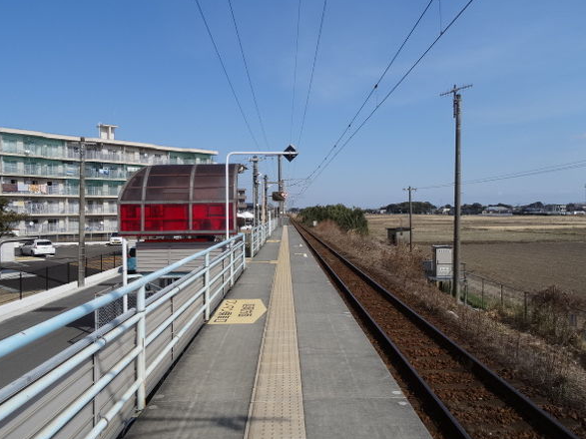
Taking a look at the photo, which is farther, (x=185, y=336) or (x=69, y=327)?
(x=69, y=327)

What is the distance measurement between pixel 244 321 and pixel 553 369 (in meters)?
4.95

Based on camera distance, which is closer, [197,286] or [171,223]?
[197,286]

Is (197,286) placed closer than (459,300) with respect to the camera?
Yes

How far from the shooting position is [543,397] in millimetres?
5011

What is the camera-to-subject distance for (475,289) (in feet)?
72.4

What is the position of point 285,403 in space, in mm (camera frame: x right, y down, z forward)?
(-83, 1907, 4551)

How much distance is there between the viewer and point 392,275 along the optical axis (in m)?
17.8

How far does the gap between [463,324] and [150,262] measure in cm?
947

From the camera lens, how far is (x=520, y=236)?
215 ft

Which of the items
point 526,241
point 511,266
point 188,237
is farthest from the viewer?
point 526,241

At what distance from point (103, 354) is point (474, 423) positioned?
353cm

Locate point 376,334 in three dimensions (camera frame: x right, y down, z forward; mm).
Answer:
(1466, 2016, 7675)

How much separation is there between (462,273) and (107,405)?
19255 mm

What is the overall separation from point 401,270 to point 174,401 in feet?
55.5

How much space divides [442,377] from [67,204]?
51891 millimetres

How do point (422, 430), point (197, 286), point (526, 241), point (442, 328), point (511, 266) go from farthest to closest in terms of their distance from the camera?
1. point (526, 241)
2. point (511, 266)
3. point (442, 328)
4. point (197, 286)
5. point (422, 430)

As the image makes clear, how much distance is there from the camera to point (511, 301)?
55.5 feet

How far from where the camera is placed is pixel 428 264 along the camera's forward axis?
21291 millimetres

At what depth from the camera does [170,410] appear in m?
4.35

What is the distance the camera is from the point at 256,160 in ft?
116

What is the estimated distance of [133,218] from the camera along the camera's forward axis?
1449 cm

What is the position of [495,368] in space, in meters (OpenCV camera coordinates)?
(2.82, 2.07, 6.09)
